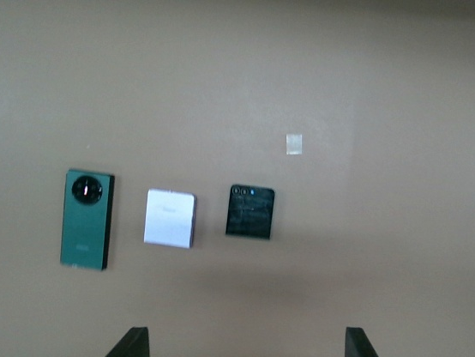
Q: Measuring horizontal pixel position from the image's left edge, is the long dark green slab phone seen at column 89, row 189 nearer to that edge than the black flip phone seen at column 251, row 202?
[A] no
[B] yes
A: [B]
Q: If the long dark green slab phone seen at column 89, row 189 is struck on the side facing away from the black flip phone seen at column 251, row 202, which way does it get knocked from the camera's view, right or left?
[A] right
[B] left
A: [A]
